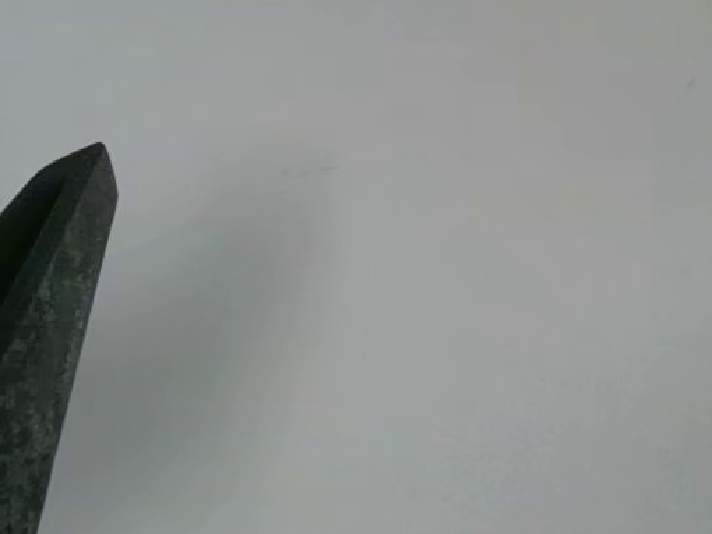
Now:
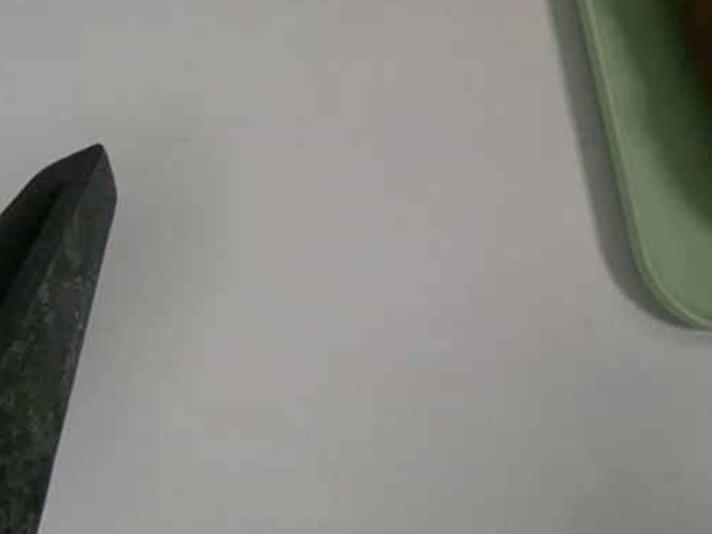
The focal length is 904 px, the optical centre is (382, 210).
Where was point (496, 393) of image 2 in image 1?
[657, 473]
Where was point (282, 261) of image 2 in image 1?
[425, 304]
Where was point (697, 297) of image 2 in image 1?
out of view
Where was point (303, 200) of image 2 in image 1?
[451, 239]
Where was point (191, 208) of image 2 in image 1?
[330, 239]
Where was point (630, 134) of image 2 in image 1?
out of view
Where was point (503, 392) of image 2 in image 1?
[665, 472]
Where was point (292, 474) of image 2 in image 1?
out of view
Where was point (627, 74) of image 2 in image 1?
out of view
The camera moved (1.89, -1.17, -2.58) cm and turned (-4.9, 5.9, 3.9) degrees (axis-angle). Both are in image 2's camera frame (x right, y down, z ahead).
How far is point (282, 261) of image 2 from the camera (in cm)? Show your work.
In image 1: (425, 304)
Lens distortion: small
With the camera's turn undone = (425, 304) rotated by (4.9, -5.9, -3.9) degrees = (336, 226)
Shift in x = 336 - 282 = 54 px
Pixels from centre = 336 - 382 = -46 px
Depth = (focal length * move right - pixels from centre * move ahead) / shift = (904 * 1.89 - (-46) * (-2.58)) / 54 = (1708.56 - 118.68) / 54 = 1589.88 / 54 = 29.4 cm
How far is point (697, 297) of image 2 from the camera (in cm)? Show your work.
In image 1: out of view, so can't triangulate
Estimated depth: about 31.2 cm
